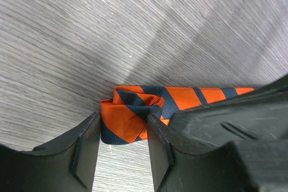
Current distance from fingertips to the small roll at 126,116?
Around 1.2 cm to the small roll at 126,116.

